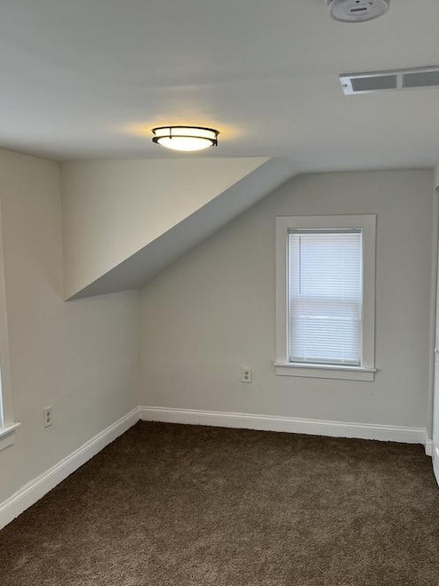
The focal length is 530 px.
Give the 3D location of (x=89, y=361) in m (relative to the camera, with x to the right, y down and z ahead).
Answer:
(-0.97, 0.51, 3.95)

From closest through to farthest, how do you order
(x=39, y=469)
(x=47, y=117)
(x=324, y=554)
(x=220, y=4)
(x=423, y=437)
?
(x=220, y=4) < (x=47, y=117) < (x=324, y=554) < (x=39, y=469) < (x=423, y=437)

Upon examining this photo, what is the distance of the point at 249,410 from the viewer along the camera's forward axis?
14.9ft

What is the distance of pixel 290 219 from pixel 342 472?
194 centimetres

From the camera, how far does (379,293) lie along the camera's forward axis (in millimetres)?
4089

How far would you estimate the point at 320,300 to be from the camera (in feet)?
14.0

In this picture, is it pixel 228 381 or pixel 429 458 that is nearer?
pixel 429 458

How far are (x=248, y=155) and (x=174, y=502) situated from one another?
2.19 meters

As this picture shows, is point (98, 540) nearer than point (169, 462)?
Yes

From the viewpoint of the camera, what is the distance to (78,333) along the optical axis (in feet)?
12.5

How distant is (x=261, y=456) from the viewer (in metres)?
3.97

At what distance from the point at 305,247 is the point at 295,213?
11.1 inches

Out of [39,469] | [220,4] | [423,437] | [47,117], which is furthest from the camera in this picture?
[423,437]

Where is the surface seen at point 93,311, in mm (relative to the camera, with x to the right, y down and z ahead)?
(-946, 141, 3986)

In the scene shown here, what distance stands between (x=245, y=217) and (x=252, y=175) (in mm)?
1030

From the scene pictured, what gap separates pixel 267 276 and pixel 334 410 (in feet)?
4.03

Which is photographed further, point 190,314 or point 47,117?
point 190,314

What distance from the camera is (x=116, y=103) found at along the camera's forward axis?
190cm

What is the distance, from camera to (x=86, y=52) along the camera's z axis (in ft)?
4.48

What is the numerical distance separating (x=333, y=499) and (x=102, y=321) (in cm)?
210

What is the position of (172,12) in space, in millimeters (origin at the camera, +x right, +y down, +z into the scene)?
(-98, -591, 1116)

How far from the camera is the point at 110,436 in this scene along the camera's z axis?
4.28 metres

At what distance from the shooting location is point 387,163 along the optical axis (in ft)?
11.8
